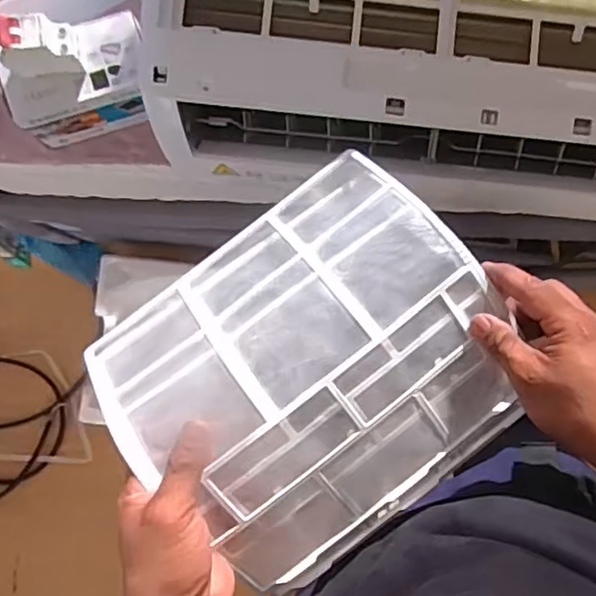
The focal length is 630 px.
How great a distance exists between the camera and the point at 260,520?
1.539 feet

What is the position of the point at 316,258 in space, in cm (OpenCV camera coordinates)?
(1.8, -3.1, 49.7)

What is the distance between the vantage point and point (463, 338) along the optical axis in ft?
1.519

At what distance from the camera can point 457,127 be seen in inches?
25.86

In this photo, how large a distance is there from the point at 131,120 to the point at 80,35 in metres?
0.109

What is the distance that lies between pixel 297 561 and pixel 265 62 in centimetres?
49.4

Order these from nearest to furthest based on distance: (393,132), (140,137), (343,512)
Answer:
(343,512)
(393,132)
(140,137)

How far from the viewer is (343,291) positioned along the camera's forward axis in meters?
0.475

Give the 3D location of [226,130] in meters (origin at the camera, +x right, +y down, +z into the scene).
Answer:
(-0.076, -0.197, 0.768)

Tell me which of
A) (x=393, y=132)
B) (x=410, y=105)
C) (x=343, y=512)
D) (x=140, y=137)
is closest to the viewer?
(x=343, y=512)

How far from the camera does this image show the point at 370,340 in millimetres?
454

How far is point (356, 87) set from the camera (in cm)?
67.1

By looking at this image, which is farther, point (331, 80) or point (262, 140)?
point (262, 140)

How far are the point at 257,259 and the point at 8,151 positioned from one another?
50.1 cm

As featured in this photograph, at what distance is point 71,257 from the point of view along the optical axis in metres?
1.465

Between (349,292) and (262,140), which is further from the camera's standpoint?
(262,140)

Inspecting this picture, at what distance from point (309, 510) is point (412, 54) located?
0.472 m

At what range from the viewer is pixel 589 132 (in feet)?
2.091

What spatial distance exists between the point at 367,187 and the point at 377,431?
0.698 feet

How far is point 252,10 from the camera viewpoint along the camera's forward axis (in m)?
0.686

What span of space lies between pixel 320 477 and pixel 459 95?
1.394ft

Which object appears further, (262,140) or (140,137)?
(140,137)

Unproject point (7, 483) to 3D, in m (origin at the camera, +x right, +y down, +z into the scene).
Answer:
(-0.587, 0.389, 1.413)
